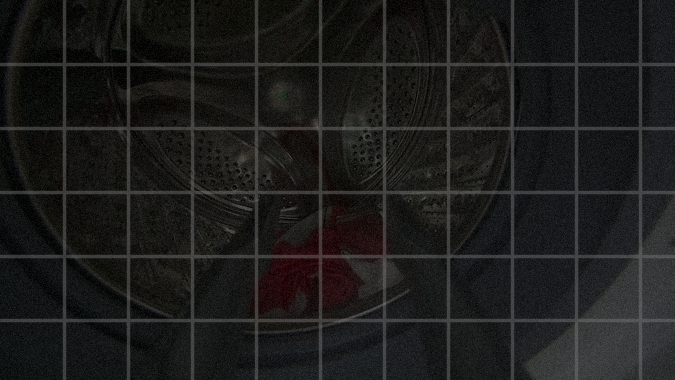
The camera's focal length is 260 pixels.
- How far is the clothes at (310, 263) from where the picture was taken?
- 35.0 centimeters
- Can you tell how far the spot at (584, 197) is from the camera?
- 13.7 centimeters
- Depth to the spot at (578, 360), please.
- 17.9 centimeters
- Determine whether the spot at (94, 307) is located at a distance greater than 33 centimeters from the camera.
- nope
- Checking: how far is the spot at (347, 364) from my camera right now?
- 21.9 centimeters
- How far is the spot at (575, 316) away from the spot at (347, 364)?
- 16.8 centimeters
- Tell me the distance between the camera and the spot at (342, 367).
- 21.7 centimeters
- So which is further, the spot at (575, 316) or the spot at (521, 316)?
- the spot at (521, 316)
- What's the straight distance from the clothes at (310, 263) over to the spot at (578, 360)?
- 27.3 centimeters
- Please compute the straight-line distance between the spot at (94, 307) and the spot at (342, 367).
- 18.7 centimeters
